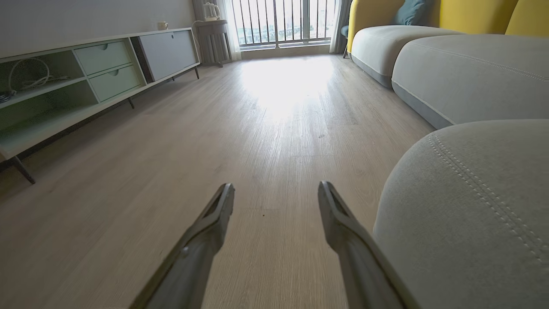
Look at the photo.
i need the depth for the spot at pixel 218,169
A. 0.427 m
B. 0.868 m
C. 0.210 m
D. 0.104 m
B

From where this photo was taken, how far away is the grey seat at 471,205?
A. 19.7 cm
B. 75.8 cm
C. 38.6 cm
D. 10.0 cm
A

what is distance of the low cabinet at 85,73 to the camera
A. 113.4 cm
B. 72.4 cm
A

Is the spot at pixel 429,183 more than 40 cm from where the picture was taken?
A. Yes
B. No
B

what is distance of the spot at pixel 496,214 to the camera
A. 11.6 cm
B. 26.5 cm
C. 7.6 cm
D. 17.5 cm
D

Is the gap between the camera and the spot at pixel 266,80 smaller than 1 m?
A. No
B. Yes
A

